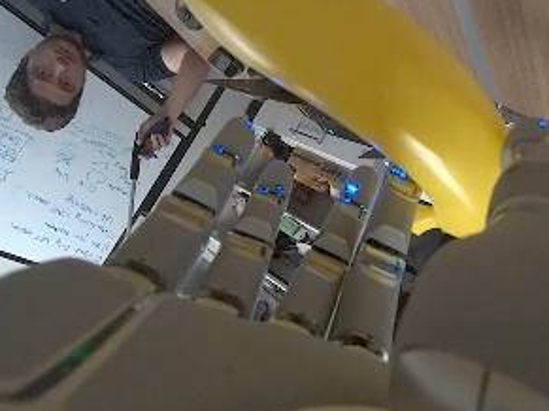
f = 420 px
**Question:** I'd like the distance from the camera to the spot at pixel (93, 147). I need it in metres. Reply in plain English.
**Answer:** It's roughly 2.0 metres from the lens.

**Question:** Are the camera and the spot at pixel (514, 59) separated by more than 0.2 metres? Answer yes or no.
**Answer:** Yes

**Question:** How far back from the lens is the spot at pixel (121, 36), in metres? Reply in plain English.
**Answer:** Roughly 1.5 metres from the viewpoint.

